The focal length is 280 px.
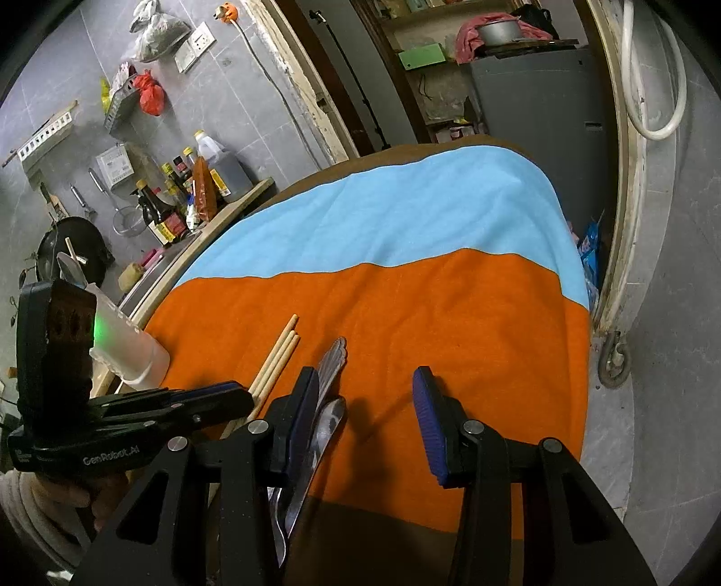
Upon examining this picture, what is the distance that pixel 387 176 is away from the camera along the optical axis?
10.67 inches

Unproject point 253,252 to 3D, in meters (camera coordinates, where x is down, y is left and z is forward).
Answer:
(-0.061, 0.130, 0.308)

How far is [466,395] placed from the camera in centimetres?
11.6

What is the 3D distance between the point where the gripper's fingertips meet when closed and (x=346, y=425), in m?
0.027

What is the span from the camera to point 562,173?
2.299 ft

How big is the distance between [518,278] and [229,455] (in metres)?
0.164

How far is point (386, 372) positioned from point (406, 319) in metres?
0.034

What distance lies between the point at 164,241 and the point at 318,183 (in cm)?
78.2

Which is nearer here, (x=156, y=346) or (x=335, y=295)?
(x=335, y=295)

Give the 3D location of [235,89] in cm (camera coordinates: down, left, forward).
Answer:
(-56.1, 33.3, 50.5)

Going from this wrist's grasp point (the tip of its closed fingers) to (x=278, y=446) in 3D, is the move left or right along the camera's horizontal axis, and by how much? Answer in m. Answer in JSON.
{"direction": "left", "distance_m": 0.026}

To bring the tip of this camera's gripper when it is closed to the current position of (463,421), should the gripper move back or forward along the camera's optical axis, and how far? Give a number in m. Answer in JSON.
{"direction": "back", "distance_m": 0.048}

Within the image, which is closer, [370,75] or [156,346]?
[156,346]

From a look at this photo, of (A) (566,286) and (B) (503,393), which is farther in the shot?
(A) (566,286)

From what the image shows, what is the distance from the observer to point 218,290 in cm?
28.6

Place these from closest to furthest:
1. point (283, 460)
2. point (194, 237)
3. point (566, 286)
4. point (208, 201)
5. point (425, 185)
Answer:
point (283, 460), point (566, 286), point (425, 185), point (194, 237), point (208, 201)

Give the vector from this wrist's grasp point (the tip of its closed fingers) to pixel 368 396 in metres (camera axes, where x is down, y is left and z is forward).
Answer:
(0.011, -0.002, 0.009)

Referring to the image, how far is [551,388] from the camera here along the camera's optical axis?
0.109 m

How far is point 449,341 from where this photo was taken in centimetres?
13.7

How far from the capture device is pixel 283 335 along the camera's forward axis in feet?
0.629

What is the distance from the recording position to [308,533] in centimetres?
9.4

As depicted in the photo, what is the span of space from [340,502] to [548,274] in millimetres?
178

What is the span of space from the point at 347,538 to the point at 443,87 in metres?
1.947

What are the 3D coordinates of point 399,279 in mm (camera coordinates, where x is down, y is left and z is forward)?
(-16, -24, 182)

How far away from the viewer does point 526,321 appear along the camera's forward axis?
0.130m

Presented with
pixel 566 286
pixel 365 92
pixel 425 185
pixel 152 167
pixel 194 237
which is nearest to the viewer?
pixel 566 286

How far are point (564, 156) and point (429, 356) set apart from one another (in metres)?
0.981
